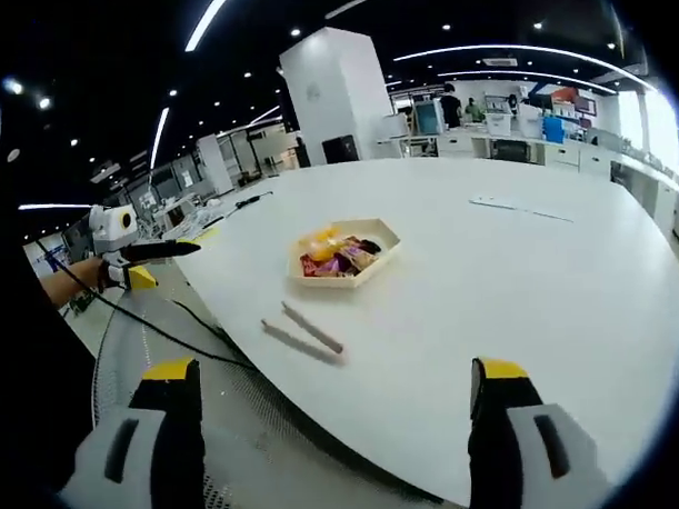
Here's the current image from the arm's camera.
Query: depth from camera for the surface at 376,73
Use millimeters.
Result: I'd estimate 2689 mm.
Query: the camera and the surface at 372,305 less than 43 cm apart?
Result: yep
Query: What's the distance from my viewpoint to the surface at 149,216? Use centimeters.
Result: Its depth is about 470.0 cm.
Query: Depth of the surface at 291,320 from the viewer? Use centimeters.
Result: 32.5 cm, roughly.
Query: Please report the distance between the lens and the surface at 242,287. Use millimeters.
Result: Maybe 436 mm.
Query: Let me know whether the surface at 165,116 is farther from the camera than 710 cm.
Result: nope
